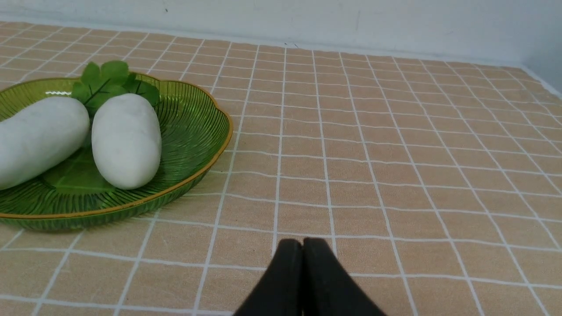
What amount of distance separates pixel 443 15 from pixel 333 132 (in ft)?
1.236

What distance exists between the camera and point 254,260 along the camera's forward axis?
0.991ft

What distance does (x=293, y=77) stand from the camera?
0.599m

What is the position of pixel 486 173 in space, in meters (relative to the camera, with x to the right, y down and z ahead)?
(0.211, 0.009, 0.430)

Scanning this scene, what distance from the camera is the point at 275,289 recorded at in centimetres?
8.6

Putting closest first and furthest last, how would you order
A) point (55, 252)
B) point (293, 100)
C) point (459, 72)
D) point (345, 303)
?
point (345, 303)
point (55, 252)
point (293, 100)
point (459, 72)

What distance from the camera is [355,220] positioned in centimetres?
34.9

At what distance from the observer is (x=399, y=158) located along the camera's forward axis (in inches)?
17.36

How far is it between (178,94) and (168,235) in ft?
0.600

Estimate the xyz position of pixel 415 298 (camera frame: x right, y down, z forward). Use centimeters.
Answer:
(9.0, 9.6, 28.6)

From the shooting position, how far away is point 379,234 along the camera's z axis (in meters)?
0.338

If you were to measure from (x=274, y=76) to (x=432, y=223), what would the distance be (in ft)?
1.119

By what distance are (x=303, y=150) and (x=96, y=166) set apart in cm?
20.4

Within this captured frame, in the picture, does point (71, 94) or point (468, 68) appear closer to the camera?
point (71, 94)

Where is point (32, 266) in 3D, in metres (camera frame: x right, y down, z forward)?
(-0.179, 0.071, 0.278)

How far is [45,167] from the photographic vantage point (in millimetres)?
339

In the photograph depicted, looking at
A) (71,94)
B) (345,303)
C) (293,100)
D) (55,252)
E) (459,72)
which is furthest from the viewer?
(459,72)

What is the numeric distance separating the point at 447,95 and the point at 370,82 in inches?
4.51

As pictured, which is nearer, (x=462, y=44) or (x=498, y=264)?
(x=498, y=264)

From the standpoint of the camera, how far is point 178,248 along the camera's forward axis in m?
0.305

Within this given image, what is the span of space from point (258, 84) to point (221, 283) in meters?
0.349

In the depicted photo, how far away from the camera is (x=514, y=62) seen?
741 mm

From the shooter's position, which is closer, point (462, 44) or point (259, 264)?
point (259, 264)
